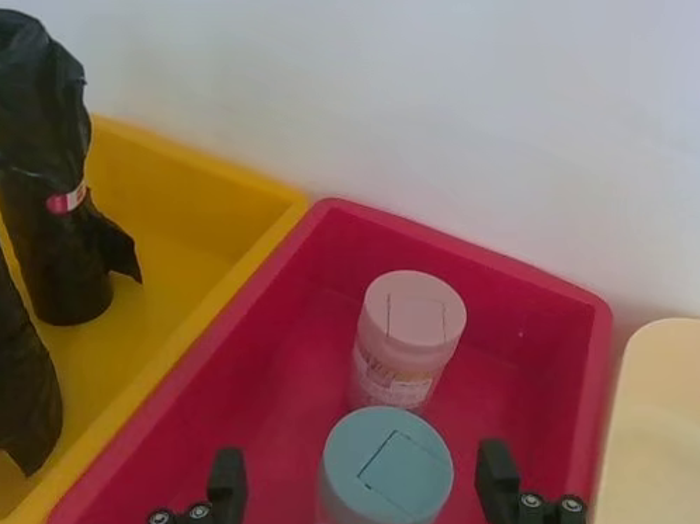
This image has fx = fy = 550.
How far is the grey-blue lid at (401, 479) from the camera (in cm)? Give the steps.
Actual span ≈ 4.7 cm
Edge pixels: (323, 460), (449, 491)
Apparent span = √((449 − 323)² + (491 − 460)²) = 130 px
Distance = focal length × actual span / apparent span = 550 × 4.7 / 130 = 19.9 cm
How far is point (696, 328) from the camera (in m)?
0.292
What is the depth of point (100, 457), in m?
0.206
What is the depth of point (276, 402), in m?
0.313
